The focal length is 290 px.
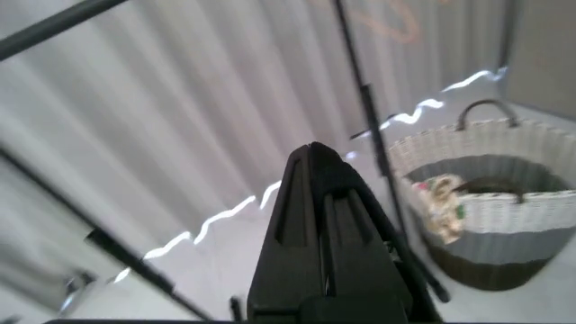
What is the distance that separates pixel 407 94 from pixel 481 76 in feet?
1.768

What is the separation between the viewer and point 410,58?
1585 millimetres

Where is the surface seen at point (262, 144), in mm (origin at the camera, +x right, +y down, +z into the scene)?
(-132, -108, 1541)

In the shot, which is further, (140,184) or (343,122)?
(343,122)

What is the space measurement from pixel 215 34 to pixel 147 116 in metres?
0.468

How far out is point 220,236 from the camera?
159.2cm

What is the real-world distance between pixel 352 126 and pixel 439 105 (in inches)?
21.92

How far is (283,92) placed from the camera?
55.59 inches

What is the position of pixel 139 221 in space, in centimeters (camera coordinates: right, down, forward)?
(-79.4, 30.4, 154.8)

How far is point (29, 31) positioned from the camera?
464 millimetres

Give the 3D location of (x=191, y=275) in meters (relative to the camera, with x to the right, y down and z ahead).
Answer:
(-0.485, 0.558, 1.460)

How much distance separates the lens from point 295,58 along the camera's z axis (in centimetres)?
133.7

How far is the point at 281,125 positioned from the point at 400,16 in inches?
31.70

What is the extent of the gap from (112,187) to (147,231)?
0.334 meters

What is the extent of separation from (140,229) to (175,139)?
58.0 centimetres

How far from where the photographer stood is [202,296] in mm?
1344

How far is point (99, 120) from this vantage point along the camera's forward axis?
4.032 feet

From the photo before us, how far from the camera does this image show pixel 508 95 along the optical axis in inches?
60.24

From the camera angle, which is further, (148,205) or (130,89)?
(148,205)

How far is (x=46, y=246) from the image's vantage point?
1.413 m
